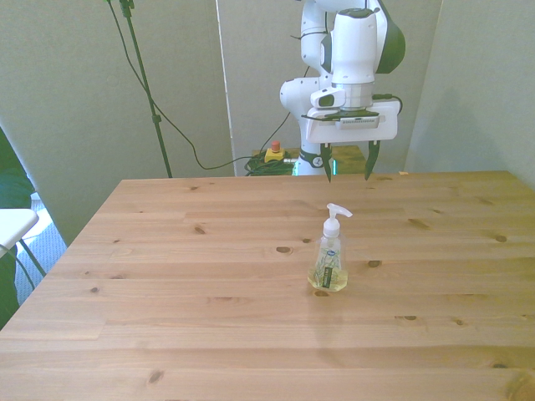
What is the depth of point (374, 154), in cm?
73.6
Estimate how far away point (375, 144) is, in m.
0.725
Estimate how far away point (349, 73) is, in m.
0.637
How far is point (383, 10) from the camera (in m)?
0.741
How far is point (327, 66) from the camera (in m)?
0.693
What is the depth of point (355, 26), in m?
0.599
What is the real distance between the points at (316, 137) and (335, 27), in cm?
21.2
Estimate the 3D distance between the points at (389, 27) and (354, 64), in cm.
15.9
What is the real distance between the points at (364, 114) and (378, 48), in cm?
14.2
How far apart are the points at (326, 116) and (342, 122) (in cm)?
3.8
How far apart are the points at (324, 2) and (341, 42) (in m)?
0.270
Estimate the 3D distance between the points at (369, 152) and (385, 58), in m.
0.199
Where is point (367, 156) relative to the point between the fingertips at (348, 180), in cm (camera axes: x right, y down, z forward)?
3.6, -5.1, -3.1
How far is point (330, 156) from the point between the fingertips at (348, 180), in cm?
7.9
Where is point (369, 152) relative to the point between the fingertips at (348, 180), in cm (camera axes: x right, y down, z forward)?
3.6, -5.9, -4.3
